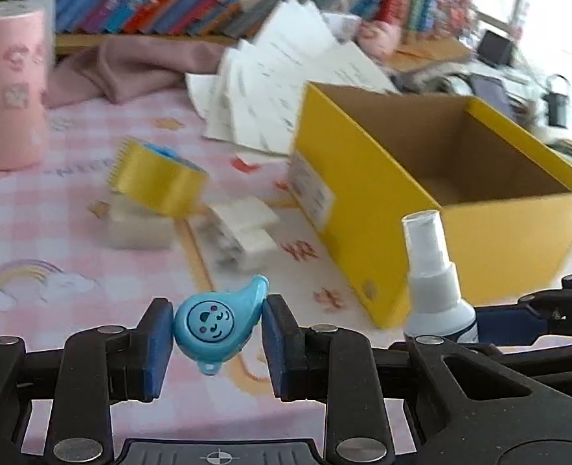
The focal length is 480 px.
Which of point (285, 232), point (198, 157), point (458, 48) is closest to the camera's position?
point (285, 232)

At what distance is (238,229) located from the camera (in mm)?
401

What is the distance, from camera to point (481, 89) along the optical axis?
762mm

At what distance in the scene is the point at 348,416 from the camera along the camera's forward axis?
0.07 metres

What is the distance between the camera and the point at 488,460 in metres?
0.06

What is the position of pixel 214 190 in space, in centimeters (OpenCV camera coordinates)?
(-7.2, -4.3, 48.8)

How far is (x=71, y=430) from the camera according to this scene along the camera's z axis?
63mm

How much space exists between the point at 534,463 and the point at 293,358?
5.8cm

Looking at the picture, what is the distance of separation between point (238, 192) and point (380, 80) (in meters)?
0.44

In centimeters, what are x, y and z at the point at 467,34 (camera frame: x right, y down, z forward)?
(39.7, -40.6, 91.5)

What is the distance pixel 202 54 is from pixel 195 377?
51.8cm

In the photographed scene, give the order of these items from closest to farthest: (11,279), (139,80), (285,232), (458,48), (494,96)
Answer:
(11,279), (285,232), (139,80), (494,96), (458,48)

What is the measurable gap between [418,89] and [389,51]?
97 millimetres

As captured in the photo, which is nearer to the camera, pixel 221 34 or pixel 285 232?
pixel 285 232

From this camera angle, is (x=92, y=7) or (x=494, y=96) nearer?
(x=92, y=7)

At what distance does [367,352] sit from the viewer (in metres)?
0.09

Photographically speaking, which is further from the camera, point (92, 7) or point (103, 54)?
point (92, 7)

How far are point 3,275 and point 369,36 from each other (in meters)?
0.74

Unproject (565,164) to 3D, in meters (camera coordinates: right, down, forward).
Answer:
(0.292, -0.063, 0.439)

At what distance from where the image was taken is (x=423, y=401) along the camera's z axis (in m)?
0.09

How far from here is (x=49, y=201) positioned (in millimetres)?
418

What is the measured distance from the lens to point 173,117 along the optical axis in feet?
1.99

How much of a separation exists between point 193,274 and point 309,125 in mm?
181
